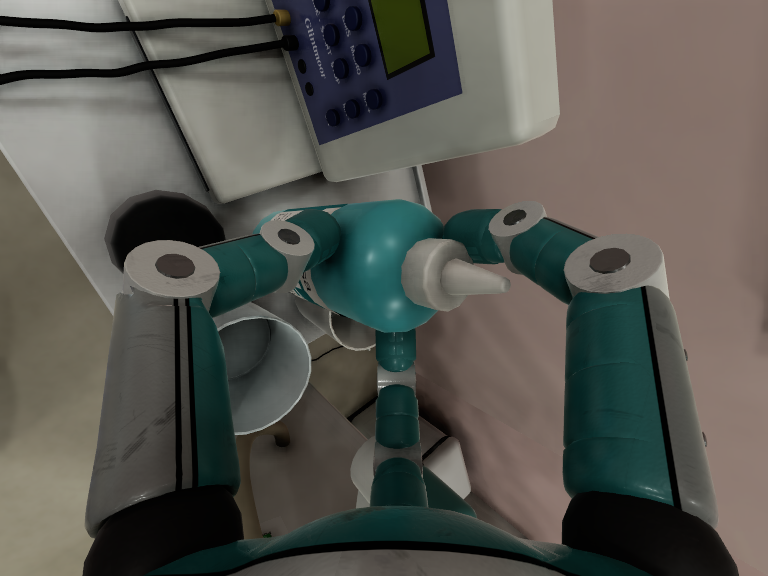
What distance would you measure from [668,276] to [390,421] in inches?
14.48

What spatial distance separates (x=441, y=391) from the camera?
4.332 ft

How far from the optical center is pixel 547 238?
0.284 feet

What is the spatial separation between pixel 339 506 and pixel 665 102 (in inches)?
26.01

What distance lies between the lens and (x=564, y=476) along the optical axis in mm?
54

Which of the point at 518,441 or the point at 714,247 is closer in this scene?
the point at 714,247

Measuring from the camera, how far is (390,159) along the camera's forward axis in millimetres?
249

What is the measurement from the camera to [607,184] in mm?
357

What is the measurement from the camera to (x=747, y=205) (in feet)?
0.924

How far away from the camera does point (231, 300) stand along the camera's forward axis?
8.3 cm

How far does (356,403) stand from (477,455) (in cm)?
55.6

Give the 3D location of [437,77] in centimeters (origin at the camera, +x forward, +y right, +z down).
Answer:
(19.5, 3.1, -12.1)

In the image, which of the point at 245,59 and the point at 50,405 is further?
the point at 50,405

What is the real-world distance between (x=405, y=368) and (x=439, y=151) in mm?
145

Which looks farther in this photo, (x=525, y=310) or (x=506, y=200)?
(x=525, y=310)

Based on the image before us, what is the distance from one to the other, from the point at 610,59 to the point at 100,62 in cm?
41.5

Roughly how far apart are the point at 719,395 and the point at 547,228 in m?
0.436

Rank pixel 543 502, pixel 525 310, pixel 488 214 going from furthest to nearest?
pixel 543 502 → pixel 525 310 → pixel 488 214

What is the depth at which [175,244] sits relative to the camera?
0.077 metres

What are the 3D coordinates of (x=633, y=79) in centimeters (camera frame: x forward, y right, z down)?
(30.3, 22.2, -18.6)

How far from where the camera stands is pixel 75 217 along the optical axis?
0.812 feet

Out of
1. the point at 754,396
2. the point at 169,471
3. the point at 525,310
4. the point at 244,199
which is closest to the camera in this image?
the point at 169,471

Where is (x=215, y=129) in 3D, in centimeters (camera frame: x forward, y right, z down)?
(26.2, -13.0, -12.2)
